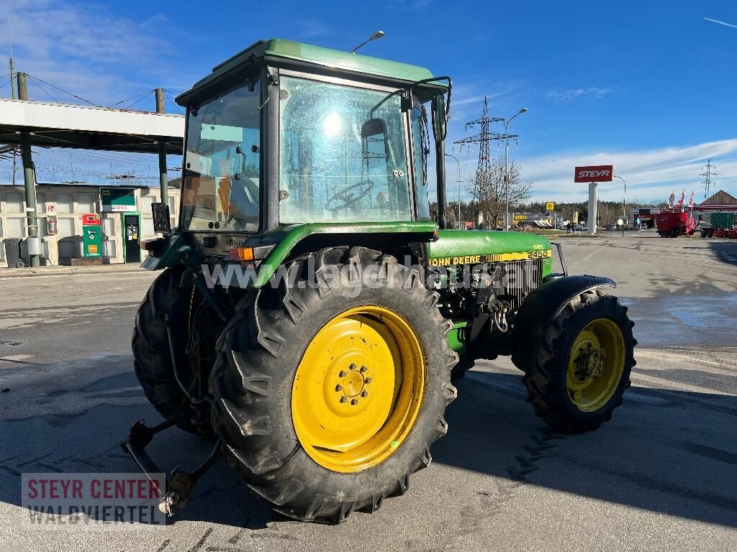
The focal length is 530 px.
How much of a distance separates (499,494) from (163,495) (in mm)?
2063

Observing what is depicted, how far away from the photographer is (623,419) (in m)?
4.55

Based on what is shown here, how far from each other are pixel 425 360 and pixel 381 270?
2.16ft

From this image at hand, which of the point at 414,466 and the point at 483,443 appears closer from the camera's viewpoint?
the point at 414,466

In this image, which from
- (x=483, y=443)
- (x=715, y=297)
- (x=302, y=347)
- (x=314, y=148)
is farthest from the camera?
(x=715, y=297)

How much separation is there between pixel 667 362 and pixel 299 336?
5568mm

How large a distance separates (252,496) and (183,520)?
0.41m

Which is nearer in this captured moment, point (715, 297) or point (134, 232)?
point (715, 297)

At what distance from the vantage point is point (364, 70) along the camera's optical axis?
133 inches

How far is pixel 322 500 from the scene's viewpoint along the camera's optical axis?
2.79 metres

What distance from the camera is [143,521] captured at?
3.01 m

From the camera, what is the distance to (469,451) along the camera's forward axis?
389cm

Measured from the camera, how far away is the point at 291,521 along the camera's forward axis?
300 centimetres

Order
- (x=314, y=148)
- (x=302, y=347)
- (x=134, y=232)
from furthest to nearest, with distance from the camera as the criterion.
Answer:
(x=134, y=232)
(x=314, y=148)
(x=302, y=347)

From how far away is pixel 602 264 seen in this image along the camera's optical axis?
21.1 metres

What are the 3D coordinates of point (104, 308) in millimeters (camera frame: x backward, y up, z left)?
(-10734, -659, 5306)

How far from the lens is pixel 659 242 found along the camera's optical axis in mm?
39031

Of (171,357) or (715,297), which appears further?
(715,297)

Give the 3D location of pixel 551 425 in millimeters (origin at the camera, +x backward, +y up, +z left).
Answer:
(-4195, -1174, -1440)

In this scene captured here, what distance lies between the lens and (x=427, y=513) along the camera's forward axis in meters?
3.06

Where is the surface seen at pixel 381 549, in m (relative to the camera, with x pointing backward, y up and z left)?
(-2.74, -1.41, -0.06)

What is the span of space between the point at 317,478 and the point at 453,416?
2.07m

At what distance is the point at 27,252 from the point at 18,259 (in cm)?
52
